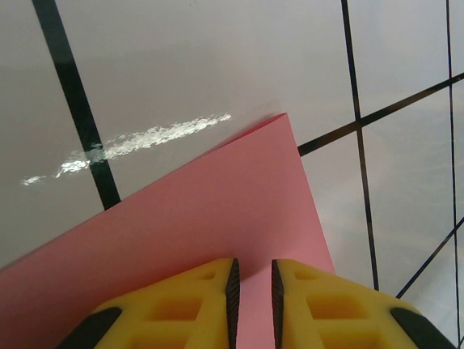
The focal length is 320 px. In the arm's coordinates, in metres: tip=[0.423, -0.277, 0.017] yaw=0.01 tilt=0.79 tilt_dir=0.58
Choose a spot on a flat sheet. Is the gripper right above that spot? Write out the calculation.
Flat sheet: at (196, 220)
Spot straight below the gripper: (245, 268)
Gap right in the picture ≈ -0.017 m
Gap up in the picture ≈ 0.017 m
Picture right, in the arm's axes = (cos(yaw), sin(yaw)) = (cos(0.01), sin(0.01)) = (1.000, 0.010)
Picture up, in the arm's axes = (-sin(yaw), cos(yaw)) = (-0.010, 1.000)
Move = gap right × picture right + gap up × picture up = -0.017 × (1.000, 0.010) + 0.017 × (-0.010, 1.000) = (-0.017, 0.017) m
New position = tip + move = (0.423, -0.277) + (-0.017, 0.017) = (0.406, -0.260) m
Distance to move = √((-0.017)² + 0.017²) = 0.024 m
Lined up (within 0.02 m)? 0.024 ≥ 0.02, so no
